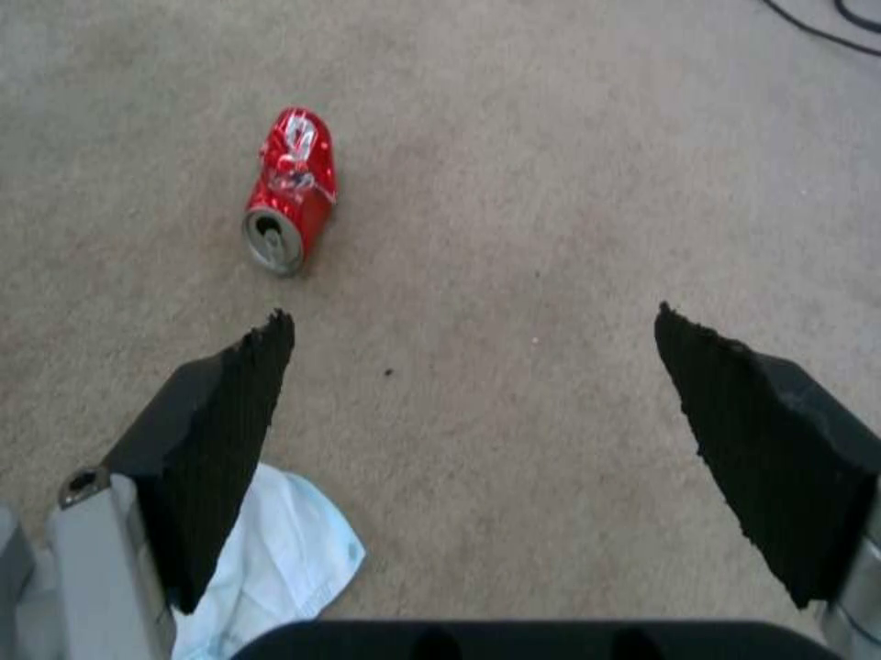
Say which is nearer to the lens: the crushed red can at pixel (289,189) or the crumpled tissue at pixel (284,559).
The crumpled tissue, it seems.
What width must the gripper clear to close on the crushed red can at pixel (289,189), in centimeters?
Somewhere near 7.4 centimeters.
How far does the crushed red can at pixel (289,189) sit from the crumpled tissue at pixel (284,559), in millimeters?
It's about 236 millimeters.
